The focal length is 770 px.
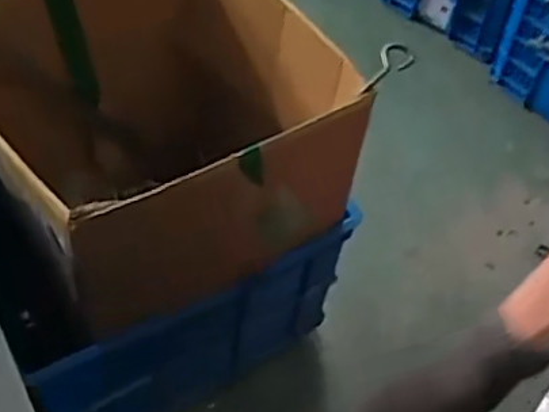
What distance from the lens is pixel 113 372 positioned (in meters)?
1.272

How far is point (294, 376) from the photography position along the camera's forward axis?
5.418 ft

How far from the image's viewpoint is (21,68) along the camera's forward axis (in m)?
1.296

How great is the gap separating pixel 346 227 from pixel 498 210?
0.670 m

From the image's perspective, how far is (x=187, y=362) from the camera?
1.422 metres

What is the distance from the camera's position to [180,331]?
129.4 cm

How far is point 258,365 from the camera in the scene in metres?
1.566

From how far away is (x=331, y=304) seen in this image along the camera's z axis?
173.3cm

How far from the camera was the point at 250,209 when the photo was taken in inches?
43.02

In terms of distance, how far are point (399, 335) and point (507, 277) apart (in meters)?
0.296

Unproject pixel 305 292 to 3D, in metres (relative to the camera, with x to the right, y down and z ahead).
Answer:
(0.057, 0.168, 1.510)

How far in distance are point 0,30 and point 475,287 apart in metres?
1.191

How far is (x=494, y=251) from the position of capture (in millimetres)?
1861

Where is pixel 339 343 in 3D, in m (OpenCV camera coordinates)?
(0.141, 0.307, 1.739)

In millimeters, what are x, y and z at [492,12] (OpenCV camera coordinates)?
(590, -529, 2206)

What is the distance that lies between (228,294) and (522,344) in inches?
28.84
